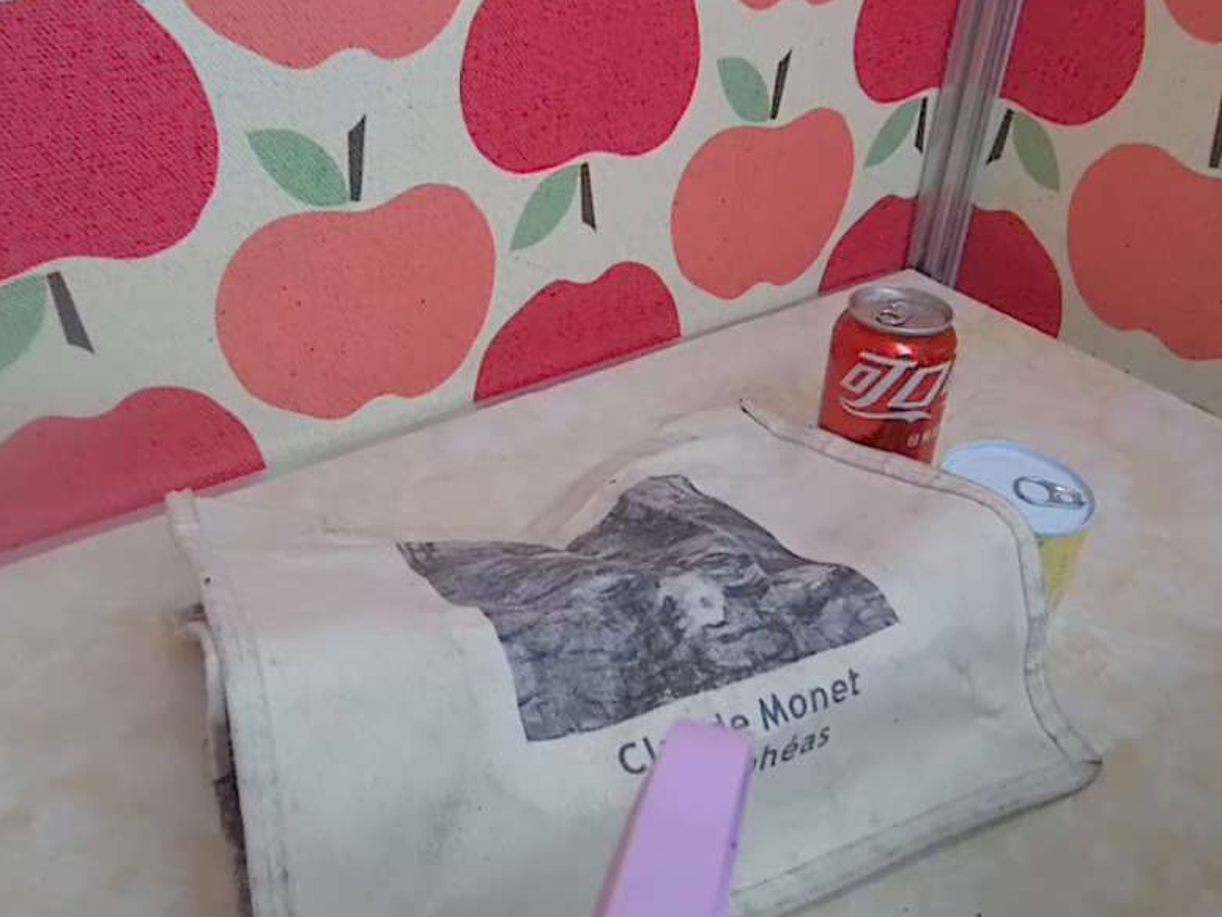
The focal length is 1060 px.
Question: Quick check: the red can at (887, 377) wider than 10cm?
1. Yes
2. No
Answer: 2.

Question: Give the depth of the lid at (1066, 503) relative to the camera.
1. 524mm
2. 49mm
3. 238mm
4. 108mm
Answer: 1.

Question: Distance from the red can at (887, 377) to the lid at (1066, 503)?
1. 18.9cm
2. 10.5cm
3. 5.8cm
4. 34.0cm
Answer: 2.

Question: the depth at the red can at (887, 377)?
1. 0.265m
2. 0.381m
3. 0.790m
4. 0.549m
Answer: 4.

